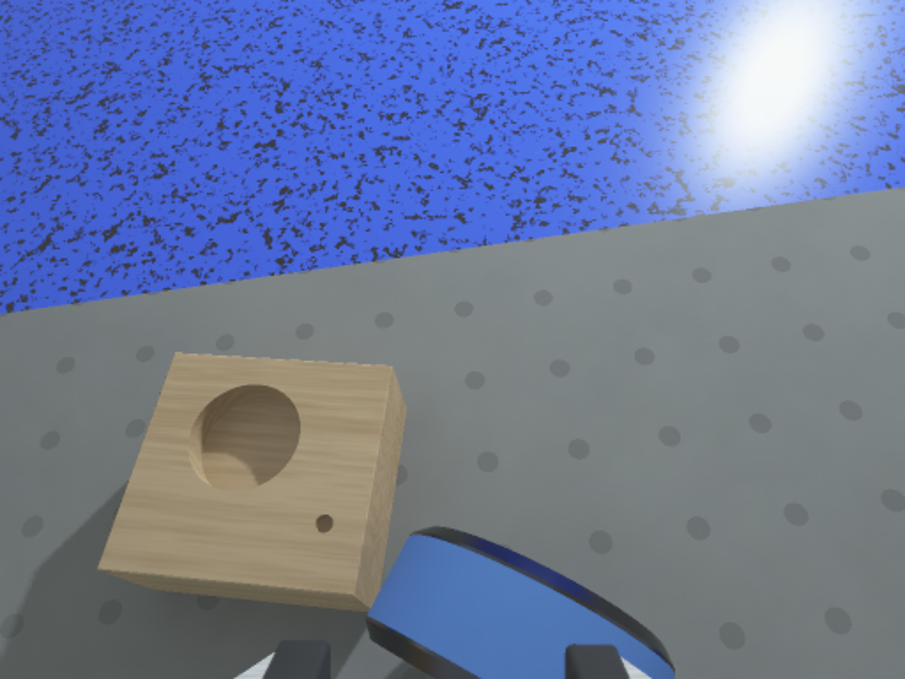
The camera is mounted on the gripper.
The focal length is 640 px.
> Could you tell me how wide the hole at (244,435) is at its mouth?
about 0.040 metres
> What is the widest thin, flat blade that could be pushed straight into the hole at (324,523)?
about 0.006 metres
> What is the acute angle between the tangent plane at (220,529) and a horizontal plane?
about 0 deg
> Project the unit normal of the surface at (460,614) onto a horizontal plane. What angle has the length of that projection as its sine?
about 20 deg
